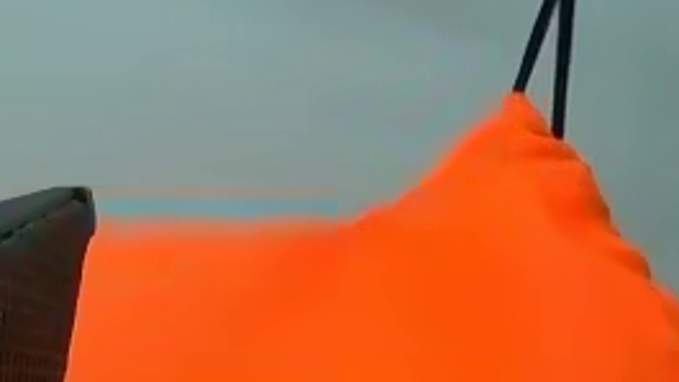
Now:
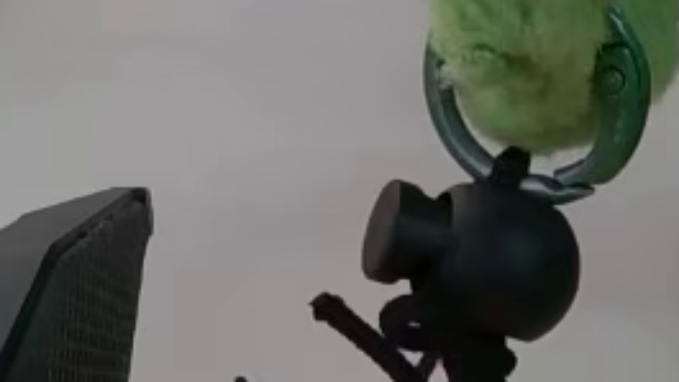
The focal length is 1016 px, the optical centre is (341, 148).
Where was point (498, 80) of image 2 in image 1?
moved
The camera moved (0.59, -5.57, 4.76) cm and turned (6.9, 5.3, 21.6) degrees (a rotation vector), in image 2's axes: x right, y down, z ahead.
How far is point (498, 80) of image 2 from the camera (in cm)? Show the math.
Match in image 1: it moved, so can't triangulate
Estimated depth ≈ 8.2 cm
